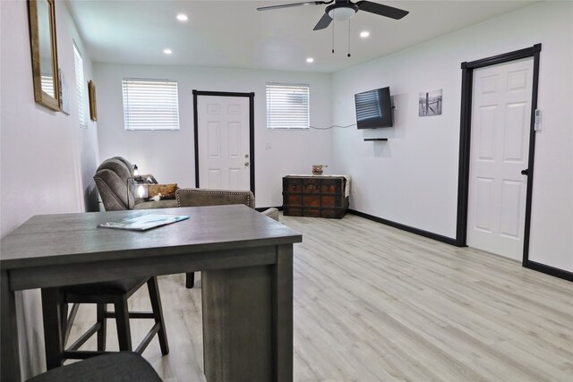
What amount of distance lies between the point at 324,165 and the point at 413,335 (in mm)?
4822

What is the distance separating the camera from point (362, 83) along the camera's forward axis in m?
6.16

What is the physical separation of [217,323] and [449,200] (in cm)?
382

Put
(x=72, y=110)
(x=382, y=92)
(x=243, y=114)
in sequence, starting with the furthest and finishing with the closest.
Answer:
1. (x=243, y=114)
2. (x=382, y=92)
3. (x=72, y=110)

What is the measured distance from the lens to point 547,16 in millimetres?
3449

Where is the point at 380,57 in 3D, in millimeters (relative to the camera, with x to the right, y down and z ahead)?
(1414, -2016, 5703)

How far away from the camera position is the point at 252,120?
673cm

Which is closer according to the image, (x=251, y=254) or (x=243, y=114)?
(x=251, y=254)

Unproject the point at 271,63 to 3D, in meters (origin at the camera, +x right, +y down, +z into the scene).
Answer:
(-0.24, -2.07, 6.11)

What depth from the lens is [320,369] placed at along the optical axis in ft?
6.65

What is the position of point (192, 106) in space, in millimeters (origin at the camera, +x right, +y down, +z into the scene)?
(-1583, -1424, 6383)

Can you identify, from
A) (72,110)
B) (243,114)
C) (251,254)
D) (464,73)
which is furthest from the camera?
(243,114)

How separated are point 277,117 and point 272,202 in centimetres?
157

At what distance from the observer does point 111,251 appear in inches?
43.1

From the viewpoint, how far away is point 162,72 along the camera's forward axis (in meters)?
6.19

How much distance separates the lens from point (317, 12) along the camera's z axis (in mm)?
3736

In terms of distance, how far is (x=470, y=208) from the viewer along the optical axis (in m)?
4.39

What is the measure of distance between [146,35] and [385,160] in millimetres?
3685

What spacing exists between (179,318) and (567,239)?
331 cm

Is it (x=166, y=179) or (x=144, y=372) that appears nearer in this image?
(x=144, y=372)

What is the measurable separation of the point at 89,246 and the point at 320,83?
21.2 feet

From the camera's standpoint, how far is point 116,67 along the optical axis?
596 cm

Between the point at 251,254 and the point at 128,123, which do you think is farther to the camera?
the point at 128,123
